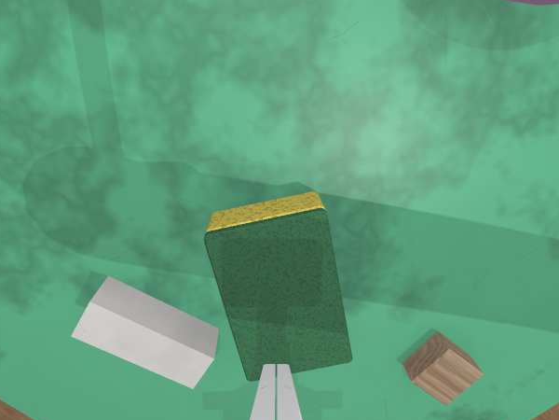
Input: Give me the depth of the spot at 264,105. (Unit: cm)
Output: 21.3
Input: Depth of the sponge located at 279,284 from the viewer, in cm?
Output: 21.4
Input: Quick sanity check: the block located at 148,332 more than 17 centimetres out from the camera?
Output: Yes.
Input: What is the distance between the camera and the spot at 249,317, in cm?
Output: 22.1
